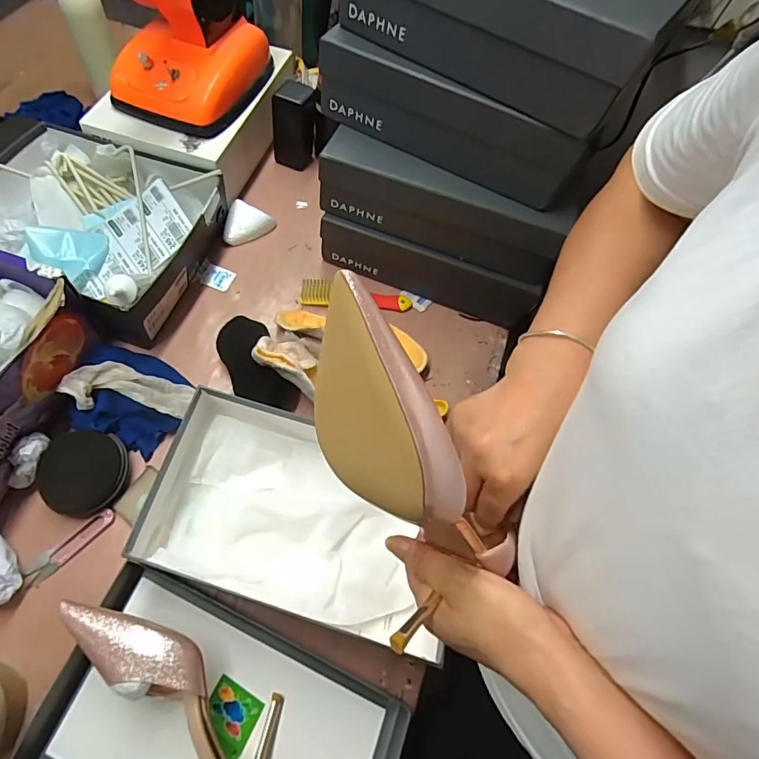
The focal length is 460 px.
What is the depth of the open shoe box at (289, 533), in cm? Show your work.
Edge pixels: (139, 515), (416, 608)
Actual span ≈ 31.4 cm
Apparent span = √((416 - 139)² + (608 - 515)²) = 292 px
Depth = focal length × actual span / apparent span = 460 × 31.4 / 292 = 49.5 cm
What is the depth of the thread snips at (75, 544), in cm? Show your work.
Edge pixels: (23, 584), (114, 512)
Actual span ≈ 12.7 cm
Apparent span = √((114 - 23)² + (584 - 512)²) = 116 px
Depth = focal length × actual span / apparent span = 460 × 12.7 / 116 = 50.4 cm
